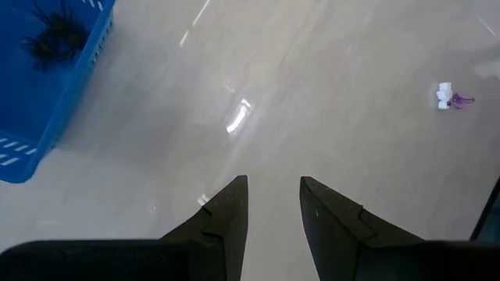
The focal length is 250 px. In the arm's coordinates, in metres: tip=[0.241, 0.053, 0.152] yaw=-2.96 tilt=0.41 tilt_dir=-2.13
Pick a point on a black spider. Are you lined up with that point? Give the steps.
Black spider: pixel (54, 35)
Spot straight below the gripper: (219, 153)
Gap right in the picture ~ -0.138 m
Gap up in the picture ~ 0.102 m
Picture right, in the arm's axes = (cos(yaw), sin(yaw)) = (cos(-2.96), sin(-2.96)) = (-0.984, -0.181)
Picture up, in the arm's axes = (-sin(yaw), cos(yaw)) = (0.181, -0.984)
Move = gap right * picture right + gap up * picture up = -0.138 * (-0.984, -0.181) + 0.102 * (0.181, -0.984) = (0.154, -0.075) m
Goal = tip + move = (0.241, 0.053) + (0.154, -0.075) = (0.395, -0.022) m
Length of the move = sqrt(0.154**2 + (-0.075)**2) = 0.171 m
Lined up (within 0.02 m)? 0.171 >= 0.02, so no
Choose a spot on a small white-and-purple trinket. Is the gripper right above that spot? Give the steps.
Small white-and-purple trinket: pixel (451, 98)
Spot straight below the gripper: (219, 153)
Gap right in the picture ~ 0.321 m
Gap up in the picture ~ 0.067 m
Picture right, in the arm's axes = (cos(yaw), sin(yaw)) = (cos(-2.96), sin(-2.96)) = (-0.984, -0.181)
Picture up, in the arm's axes = (-sin(yaw), cos(yaw)) = (0.181, -0.984)
Move = gap right * picture right + gap up * picture up = 0.321 * (-0.984, -0.181) + 0.067 * (0.181, -0.984) = (-0.304, -0.124) m
Goal = tip + move = (0.241, 0.053) + (-0.304, -0.124) = (-0.063, -0.071) m
Length of the move = sqrt((-0.304)**2 + (-0.124)**2) = 0.328 m
Lined up (within 0.02 m)? 0.328 >= 0.02, so no
